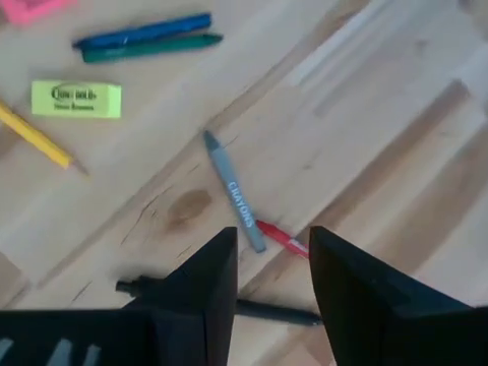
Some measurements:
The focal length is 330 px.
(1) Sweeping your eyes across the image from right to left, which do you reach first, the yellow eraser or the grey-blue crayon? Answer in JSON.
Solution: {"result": "the grey-blue crayon"}
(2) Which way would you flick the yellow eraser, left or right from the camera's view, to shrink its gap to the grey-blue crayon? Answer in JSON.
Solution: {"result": "right"}
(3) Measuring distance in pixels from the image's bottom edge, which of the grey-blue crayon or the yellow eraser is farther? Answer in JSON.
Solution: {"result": "the yellow eraser"}
